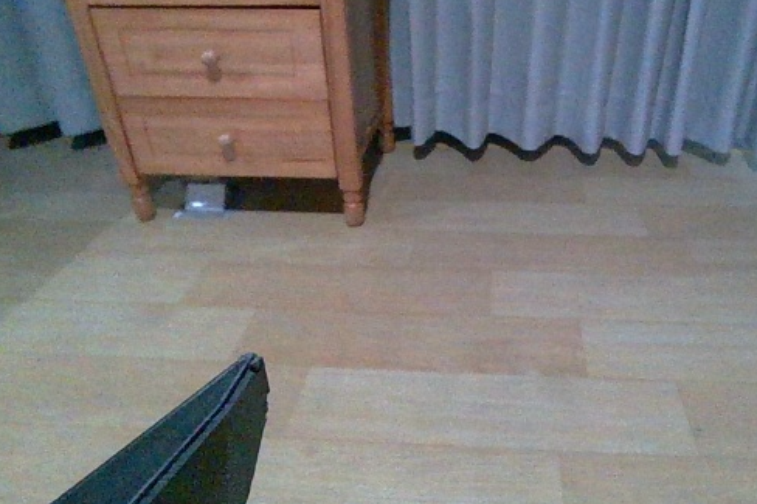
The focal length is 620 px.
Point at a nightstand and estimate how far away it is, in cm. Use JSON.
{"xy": [235, 45], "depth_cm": 96.1}
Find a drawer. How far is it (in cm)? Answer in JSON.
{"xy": [193, 53], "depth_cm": 97.1}
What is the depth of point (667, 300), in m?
1.01
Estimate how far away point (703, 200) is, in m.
1.28
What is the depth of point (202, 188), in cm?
123.3
